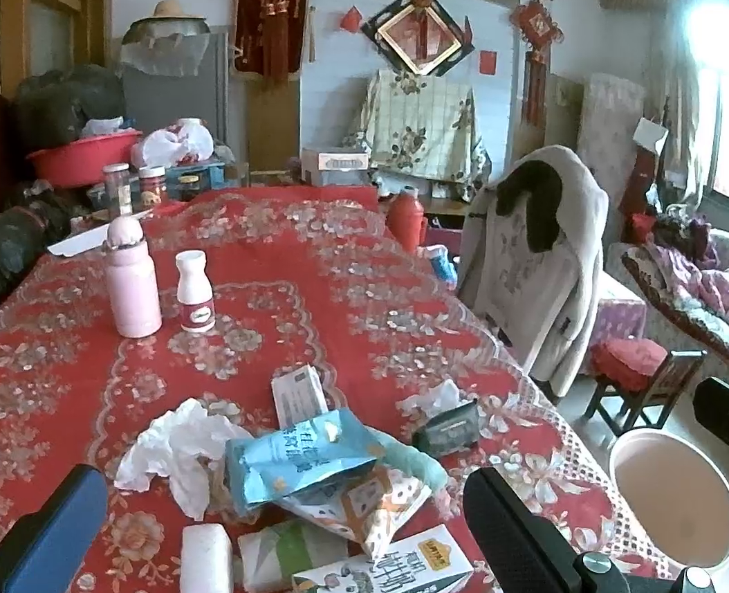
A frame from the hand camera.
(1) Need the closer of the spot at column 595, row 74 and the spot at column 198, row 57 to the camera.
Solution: the spot at column 198, row 57
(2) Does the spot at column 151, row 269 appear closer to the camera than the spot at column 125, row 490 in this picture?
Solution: no
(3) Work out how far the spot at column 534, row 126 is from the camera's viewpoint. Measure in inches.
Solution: ~131.2 inches
